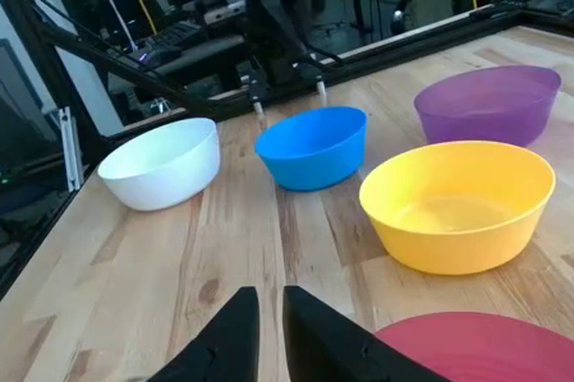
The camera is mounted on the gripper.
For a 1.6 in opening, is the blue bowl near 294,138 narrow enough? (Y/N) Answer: N.
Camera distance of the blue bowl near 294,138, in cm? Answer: 48.2
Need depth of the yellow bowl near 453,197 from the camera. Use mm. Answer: 340
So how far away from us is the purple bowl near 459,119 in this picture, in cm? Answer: 37.0
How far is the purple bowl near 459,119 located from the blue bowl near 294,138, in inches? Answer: 6.8
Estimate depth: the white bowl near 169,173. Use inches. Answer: 18.7
